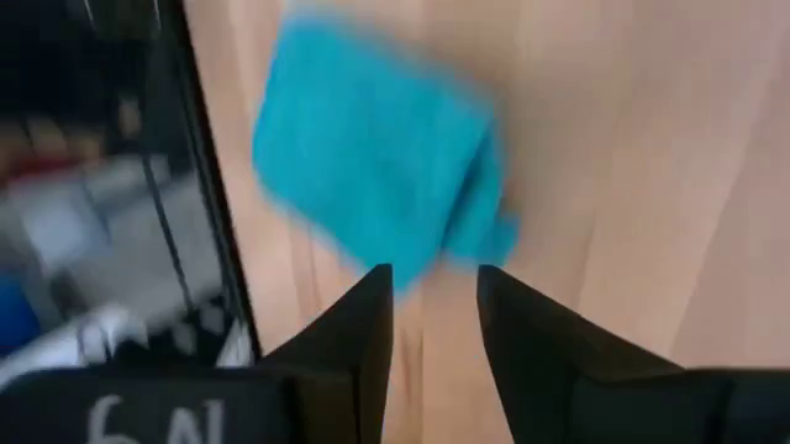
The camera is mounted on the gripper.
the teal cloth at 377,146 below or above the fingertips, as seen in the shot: Above.
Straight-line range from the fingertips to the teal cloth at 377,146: 10.8 centimetres.
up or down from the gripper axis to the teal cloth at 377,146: Up.
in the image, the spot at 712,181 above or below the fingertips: Above.
